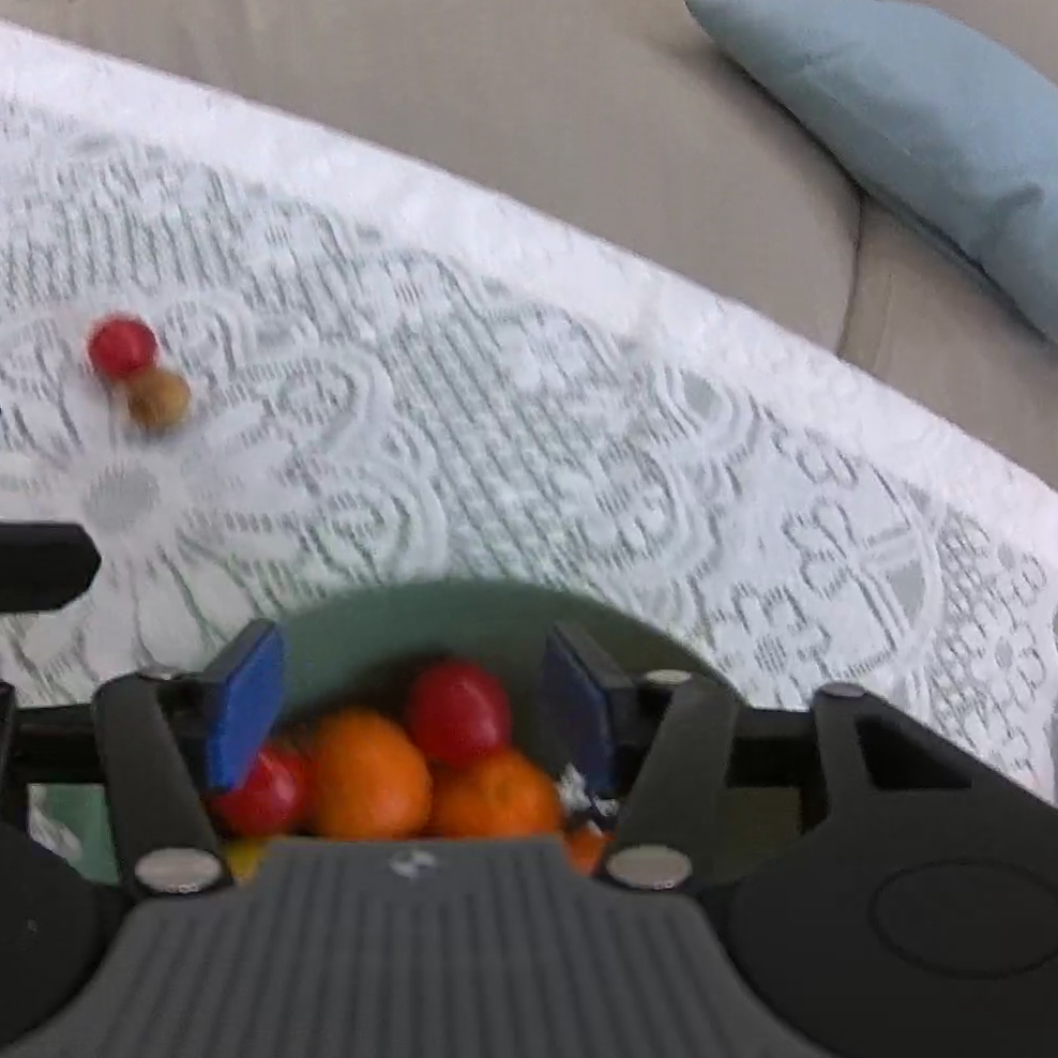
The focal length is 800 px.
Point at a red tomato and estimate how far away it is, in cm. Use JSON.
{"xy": [458, 710], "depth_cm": 22.7}
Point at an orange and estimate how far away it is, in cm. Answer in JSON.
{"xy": [369, 773], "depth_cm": 22.0}
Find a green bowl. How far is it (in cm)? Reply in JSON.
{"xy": [358, 647], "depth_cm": 22.9}
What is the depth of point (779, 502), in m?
0.360
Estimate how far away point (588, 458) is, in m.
0.360
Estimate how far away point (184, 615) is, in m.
0.290
